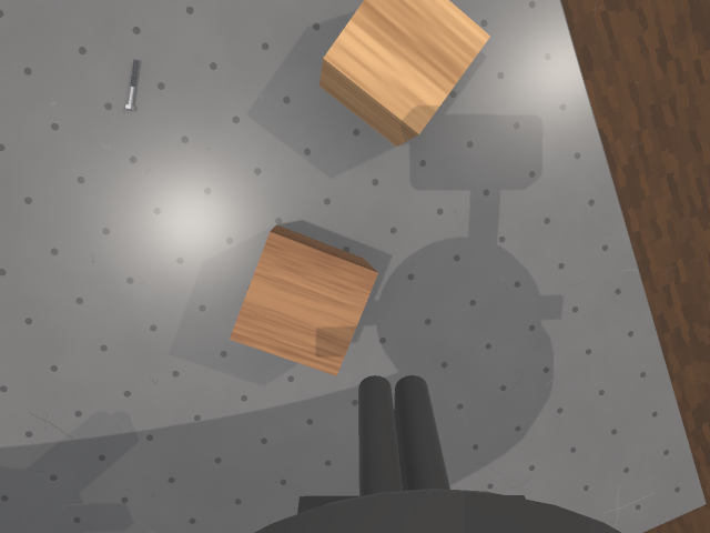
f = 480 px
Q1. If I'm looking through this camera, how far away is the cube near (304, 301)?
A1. 240 millimetres from the camera.

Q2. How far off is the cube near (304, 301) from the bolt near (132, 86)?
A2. Around 155 millimetres.

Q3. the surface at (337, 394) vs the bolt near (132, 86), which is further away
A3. It's the surface at (337, 394).

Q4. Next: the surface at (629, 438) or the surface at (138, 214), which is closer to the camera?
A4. Looks like the surface at (138, 214).

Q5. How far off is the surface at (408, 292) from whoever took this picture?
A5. Depth: 304 millimetres.

